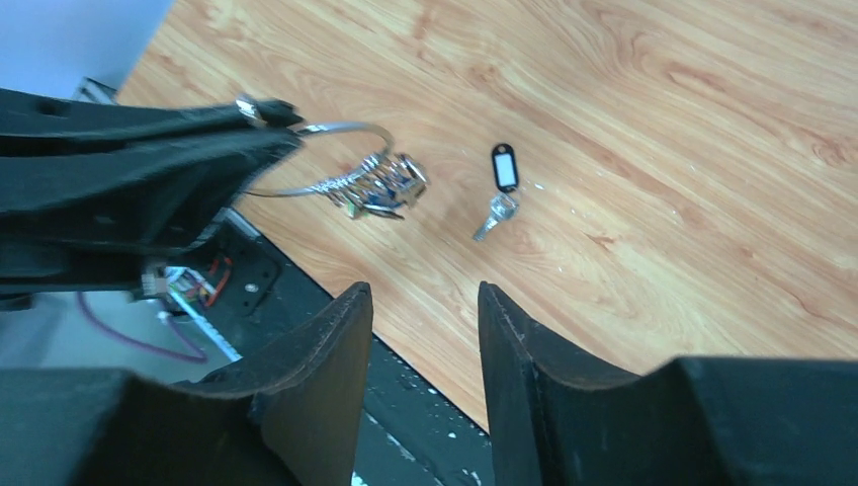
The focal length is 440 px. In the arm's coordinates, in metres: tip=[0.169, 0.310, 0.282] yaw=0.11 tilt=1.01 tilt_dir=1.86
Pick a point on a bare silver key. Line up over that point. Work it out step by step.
Bare silver key: pixel (505, 205)
Spot straight below the gripper: (500, 290)
Error right in the image ≈ 0.006 m
Error up in the image ≈ 0.081 m
Image right, in the arm's axes = (cos(yaw), sin(yaw)) = (cos(0.11), sin(0.11)) = (0.994, 0.110)
Image up, in the arm's axes = (-sin(yaw), cos(yaw)) = (-0.110, 0.994)
Move = error right × image right + error up × image up = 0.006 × (0.994, 0.110) + 0.081 × (-0.110, 0.994) = (-0.003, 0.081) m
Target = tip + move = (0.169, 0.310) + (-0.003, 0.081) = (0.166, 0.391) m
Length of the move = √((-0.003)² + 0.081²) = 0.081 m
Lined up before moving (within 0.02 m)? 0.081 ≥ 0.02, so no
